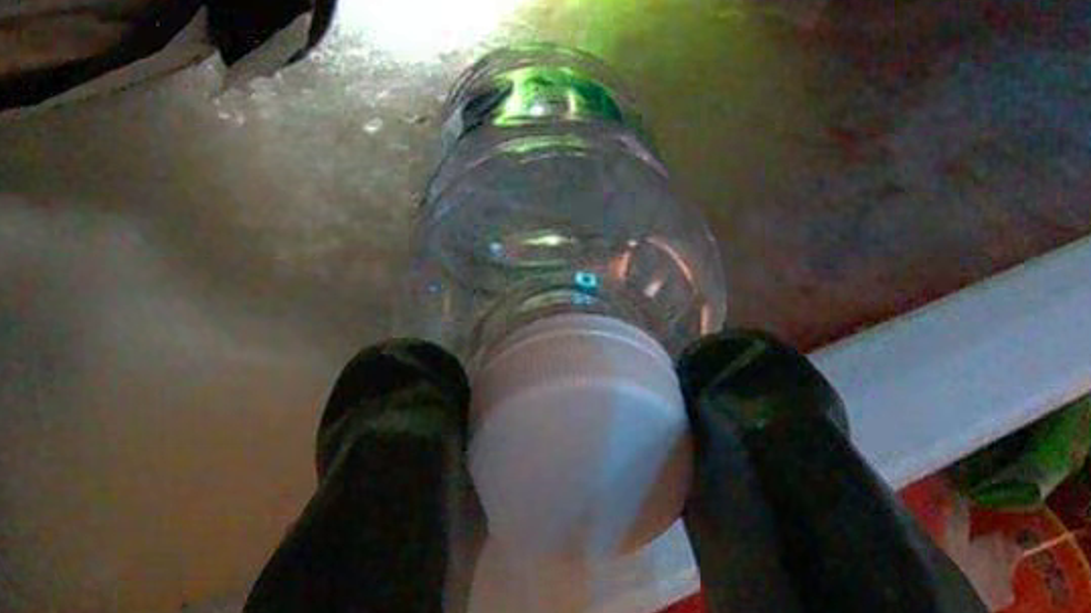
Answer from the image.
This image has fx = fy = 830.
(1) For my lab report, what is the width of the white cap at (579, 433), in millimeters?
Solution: 23 millimeters.
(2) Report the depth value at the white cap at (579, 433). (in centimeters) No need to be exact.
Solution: 9 centimeters.
